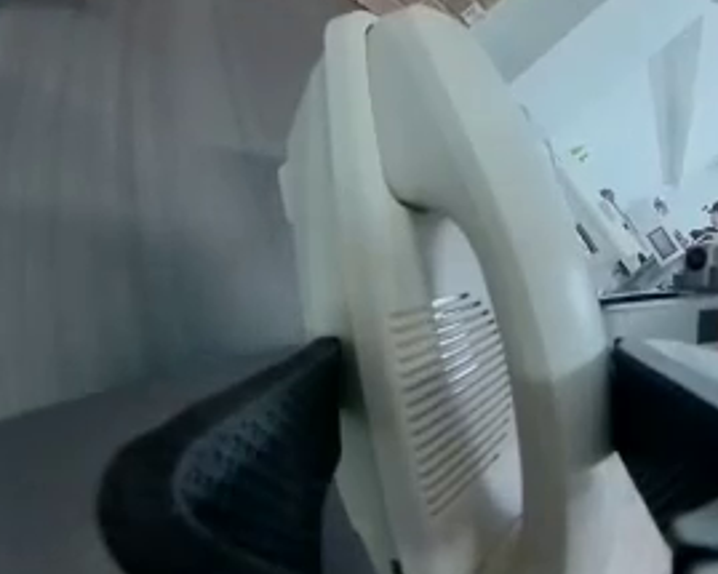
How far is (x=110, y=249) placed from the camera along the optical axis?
0.186m

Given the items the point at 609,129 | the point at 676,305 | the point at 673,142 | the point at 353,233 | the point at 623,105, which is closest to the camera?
the point at 353,233

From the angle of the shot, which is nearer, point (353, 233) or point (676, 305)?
point (353, 233)

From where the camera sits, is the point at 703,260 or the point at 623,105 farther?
the point at 623,105

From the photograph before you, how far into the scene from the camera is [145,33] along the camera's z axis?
0.808 ft

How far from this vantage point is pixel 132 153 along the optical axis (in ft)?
0.692

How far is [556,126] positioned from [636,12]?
40.6 cm

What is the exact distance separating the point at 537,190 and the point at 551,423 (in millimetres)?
60

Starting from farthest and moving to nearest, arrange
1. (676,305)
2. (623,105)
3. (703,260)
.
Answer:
(623,105), (703,260), (676,305)

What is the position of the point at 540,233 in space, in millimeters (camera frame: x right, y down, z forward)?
(44, -11, 93)

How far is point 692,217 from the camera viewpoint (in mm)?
3779

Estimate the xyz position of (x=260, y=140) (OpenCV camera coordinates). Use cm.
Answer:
(-7.6, -10.3, 28.8)

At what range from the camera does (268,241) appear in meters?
0.255

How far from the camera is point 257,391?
0.097m

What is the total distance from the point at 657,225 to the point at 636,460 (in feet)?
12.266

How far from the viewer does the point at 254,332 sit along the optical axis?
22.2 centimetres

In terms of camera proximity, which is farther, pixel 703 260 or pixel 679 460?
pixel 703 260

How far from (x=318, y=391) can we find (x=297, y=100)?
30.5cm

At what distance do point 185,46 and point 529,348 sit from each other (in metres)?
0.314

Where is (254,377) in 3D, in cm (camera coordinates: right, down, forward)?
(-2.4, 2.2, 10.1)

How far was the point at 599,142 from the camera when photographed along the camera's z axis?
5.756 feet

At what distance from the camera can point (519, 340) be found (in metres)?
0.099

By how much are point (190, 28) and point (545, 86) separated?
801 mm
